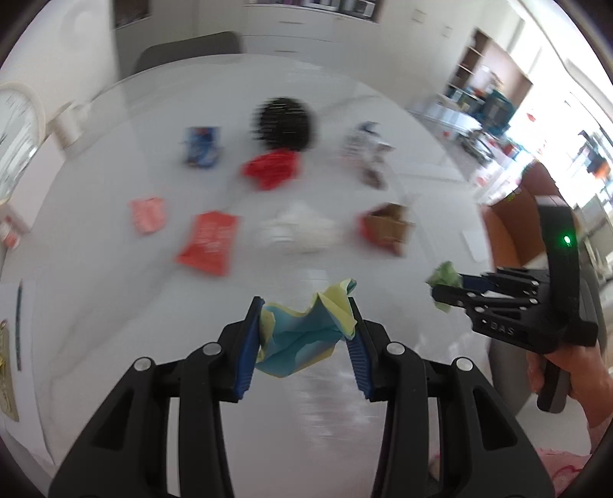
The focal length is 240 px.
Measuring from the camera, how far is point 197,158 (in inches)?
12.24

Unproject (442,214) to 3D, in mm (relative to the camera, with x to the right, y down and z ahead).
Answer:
(250, -63, 365)

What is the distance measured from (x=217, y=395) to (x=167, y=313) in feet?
0.634

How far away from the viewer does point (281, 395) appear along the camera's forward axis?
19.8 centimetres

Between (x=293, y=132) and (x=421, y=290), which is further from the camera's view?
(x=293, y=132)

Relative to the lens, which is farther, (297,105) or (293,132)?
(293,132)

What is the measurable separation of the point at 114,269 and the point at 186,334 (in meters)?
0.130

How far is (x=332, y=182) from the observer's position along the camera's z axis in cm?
34.8

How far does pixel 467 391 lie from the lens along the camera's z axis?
50 mm

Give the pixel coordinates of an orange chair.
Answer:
(510,234)

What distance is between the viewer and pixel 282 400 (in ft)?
0.644

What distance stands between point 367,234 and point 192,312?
0.227 m

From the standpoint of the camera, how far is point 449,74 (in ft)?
5.972

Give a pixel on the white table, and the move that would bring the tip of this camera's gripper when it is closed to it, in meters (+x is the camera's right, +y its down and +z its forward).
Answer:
(115, 268), offset (-0.230, -0.011, 0.093)

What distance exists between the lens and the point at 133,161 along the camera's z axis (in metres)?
0.311

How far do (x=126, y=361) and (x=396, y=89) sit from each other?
2.970 m

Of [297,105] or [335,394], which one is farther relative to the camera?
[297,105]

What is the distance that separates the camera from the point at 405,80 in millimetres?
1946

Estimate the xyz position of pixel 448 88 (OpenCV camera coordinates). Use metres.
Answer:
(1.877, -2.070, 2.055)
